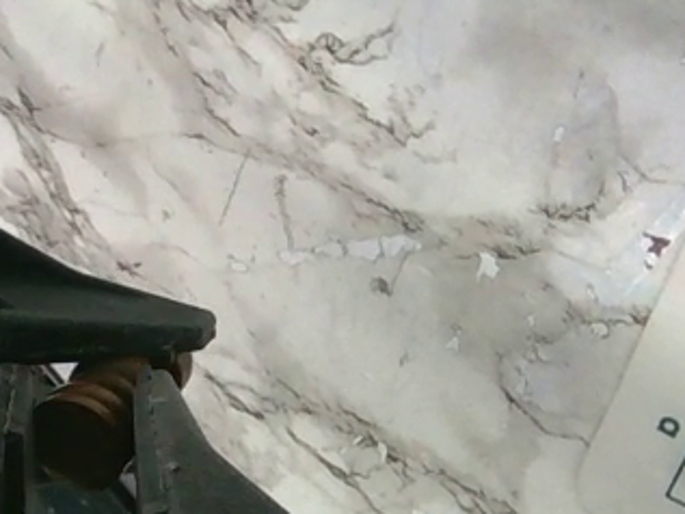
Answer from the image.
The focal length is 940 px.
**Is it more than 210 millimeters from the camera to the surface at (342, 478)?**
Yes

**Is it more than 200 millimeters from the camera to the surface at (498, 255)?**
Yes

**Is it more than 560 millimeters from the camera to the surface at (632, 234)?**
No

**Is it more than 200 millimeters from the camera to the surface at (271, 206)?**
Yes

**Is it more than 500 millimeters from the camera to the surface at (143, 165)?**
No

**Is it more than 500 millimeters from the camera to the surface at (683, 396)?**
No

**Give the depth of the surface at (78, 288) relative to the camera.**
Depth: 165 millimeters.

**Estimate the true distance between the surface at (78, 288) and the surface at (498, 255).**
I'd say 157 millimeters.

